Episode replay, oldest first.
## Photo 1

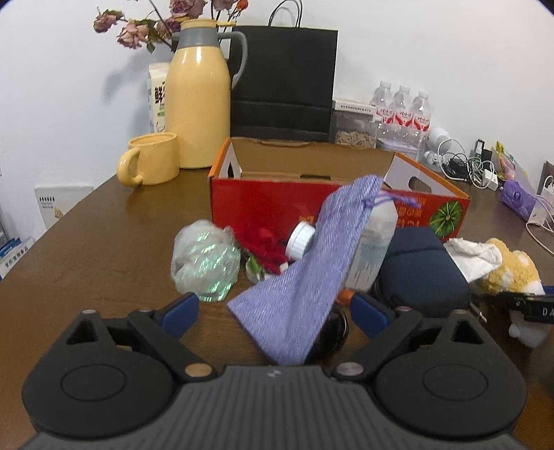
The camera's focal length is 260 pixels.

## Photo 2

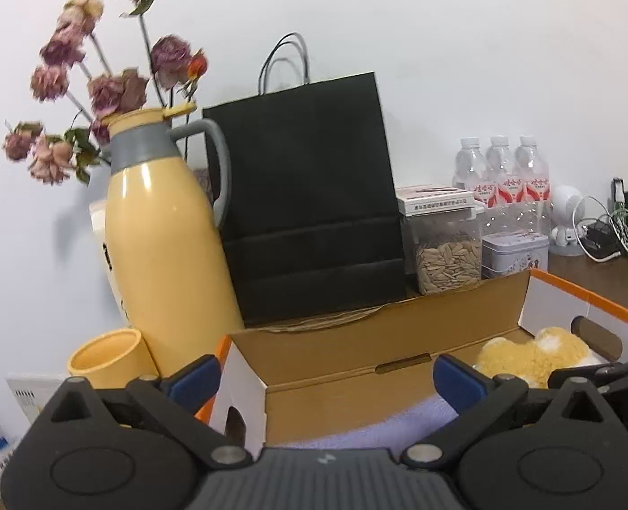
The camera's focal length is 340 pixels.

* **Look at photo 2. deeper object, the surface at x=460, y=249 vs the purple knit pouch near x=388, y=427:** The surface at x=460, y=249.
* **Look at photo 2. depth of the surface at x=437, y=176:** 55.2 cm.
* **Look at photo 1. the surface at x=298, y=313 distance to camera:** 15.7 cm.
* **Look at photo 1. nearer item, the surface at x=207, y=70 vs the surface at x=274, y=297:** The surface at x=274, y=297.
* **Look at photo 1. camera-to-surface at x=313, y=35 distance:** 46.8 cm.
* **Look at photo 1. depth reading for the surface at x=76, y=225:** 30.2 cm.
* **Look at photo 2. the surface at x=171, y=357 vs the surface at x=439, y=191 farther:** The surface at x=439, y=191.
